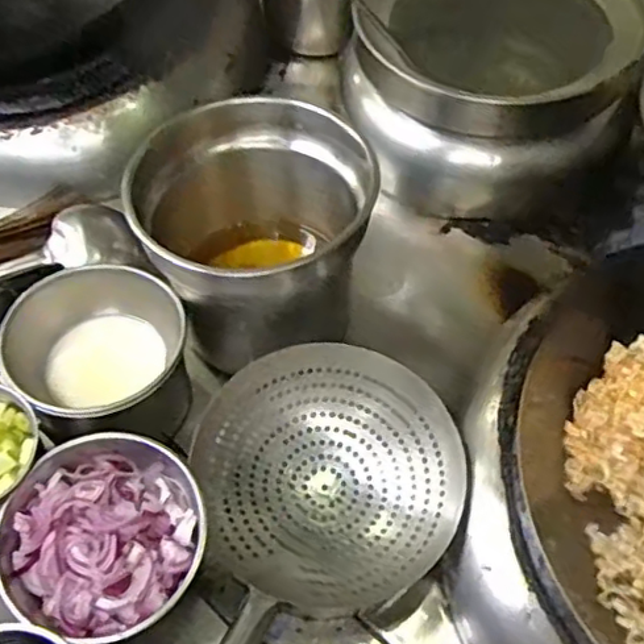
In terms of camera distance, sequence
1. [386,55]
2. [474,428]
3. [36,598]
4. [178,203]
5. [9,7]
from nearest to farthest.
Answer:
[36,598], [474,428], [178,203], [386,55], [9,7]

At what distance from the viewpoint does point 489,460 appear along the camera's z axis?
0.669 metres

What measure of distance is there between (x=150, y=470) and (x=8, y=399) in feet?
0.509

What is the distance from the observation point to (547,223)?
0.953 m

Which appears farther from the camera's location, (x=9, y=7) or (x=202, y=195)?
(x=9, y=7)

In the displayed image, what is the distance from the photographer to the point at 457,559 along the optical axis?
0.672 meters

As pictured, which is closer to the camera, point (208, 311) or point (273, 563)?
point (273, 563)

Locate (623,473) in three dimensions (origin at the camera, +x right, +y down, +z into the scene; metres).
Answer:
(0.235, 0.119, 0.597)

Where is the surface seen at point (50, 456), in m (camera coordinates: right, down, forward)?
(-0.235, 0.117, 0.641)

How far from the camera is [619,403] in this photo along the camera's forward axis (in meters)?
0.631

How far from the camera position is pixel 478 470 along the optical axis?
0.663m

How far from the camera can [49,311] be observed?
29.93 inches

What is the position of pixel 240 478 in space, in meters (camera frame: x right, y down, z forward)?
(-0.077, 0.148, 0.704)

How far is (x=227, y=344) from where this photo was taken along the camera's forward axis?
850 mm

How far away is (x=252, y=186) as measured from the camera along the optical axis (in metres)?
0.809

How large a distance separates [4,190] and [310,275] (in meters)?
0.492

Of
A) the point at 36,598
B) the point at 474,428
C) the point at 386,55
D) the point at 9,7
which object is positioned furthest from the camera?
the point at 9,7

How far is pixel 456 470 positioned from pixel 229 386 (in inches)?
8.73

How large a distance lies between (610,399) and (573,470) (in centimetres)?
7.6

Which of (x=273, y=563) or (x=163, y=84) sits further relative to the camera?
(x=163, y=84)

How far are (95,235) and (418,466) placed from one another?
1.445 feet

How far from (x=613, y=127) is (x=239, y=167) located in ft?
1.487

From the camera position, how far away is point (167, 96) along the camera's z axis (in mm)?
975
